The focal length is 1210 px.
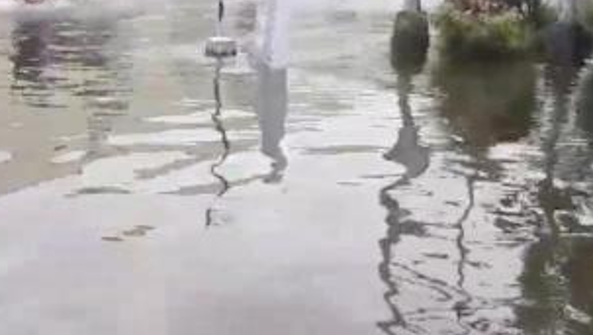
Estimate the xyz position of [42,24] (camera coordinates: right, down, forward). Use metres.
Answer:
(-3.73, -2.11, 17.46)

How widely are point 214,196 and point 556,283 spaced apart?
2.22m

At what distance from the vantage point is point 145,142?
8867mm

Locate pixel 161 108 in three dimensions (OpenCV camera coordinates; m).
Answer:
(-1.16, -0.51, 10.33)

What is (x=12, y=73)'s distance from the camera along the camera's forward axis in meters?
12.2

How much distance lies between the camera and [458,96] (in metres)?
11.4

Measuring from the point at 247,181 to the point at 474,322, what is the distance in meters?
2.68

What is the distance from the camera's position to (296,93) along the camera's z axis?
11334mm

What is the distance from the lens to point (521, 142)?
9372 millimetres

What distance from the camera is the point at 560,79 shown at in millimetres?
12849

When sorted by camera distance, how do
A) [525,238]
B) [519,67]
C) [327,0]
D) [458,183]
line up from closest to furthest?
1. [525,238]
2. [458,183]
3. [519,67]
4. [327,0]

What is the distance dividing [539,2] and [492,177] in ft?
24.7

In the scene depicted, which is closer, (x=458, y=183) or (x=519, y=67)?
(x=458, y=183)

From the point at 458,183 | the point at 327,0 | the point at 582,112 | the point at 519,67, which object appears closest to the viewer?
the point at 458,183

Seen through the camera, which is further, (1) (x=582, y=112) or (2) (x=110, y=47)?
(2) (x=110, y=47)

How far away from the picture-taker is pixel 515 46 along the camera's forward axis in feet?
45.5

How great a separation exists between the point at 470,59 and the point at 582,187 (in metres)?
6.11

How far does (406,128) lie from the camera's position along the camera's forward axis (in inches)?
384

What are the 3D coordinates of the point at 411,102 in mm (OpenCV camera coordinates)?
(1028, -581, 10993)

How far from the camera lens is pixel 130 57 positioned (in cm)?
1377

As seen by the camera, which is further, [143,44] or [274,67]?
[143,44]

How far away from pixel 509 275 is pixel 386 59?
8259 mm

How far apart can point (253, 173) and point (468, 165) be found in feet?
5.06
